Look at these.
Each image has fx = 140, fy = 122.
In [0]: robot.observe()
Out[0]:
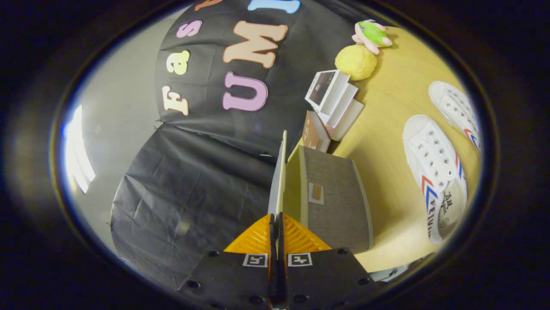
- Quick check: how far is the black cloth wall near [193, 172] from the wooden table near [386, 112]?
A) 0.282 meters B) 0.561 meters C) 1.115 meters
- C
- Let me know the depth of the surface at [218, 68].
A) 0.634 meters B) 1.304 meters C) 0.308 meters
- A
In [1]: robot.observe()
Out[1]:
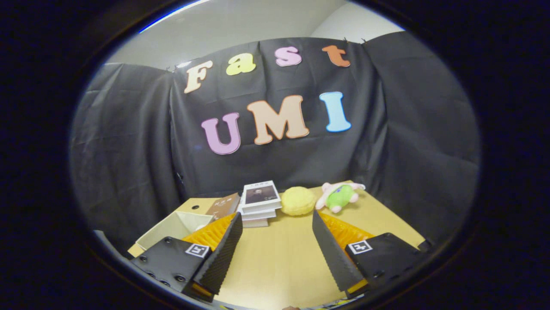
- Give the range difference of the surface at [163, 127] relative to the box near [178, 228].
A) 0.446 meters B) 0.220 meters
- A
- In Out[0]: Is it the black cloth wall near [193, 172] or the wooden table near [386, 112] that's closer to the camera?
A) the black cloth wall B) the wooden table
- B
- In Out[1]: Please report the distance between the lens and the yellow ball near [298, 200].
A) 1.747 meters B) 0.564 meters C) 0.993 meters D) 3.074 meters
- B
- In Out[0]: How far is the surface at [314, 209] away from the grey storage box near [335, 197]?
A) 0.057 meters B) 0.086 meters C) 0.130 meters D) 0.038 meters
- A
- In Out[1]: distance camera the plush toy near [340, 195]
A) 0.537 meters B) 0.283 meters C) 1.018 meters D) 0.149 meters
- A
